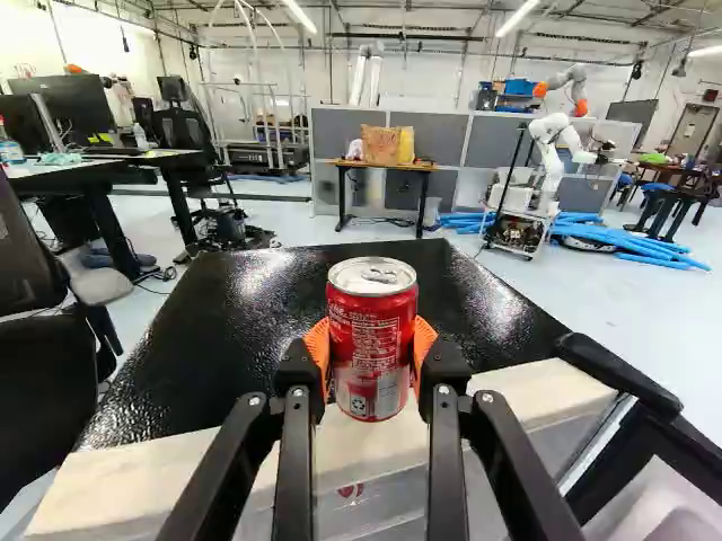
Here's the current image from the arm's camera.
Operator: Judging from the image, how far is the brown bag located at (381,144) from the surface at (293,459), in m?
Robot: 2.672 metres
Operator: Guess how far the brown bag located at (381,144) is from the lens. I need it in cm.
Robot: 242.8 centimetres
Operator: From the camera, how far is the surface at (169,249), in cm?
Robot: 234.9 centimetres
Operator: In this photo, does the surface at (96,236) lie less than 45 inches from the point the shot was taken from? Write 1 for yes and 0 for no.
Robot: 0
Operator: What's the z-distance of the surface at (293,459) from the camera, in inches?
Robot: 3.8 inches
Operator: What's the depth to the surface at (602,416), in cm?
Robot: 25.2 centimetres
